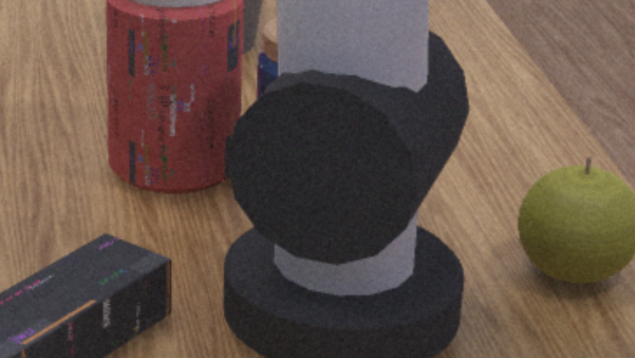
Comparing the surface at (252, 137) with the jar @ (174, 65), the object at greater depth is the jar @ (174, 65).
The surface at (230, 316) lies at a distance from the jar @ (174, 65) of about 179mm.
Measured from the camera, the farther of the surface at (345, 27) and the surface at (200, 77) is the surface at (200, 77).
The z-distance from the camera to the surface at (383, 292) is 860mm.
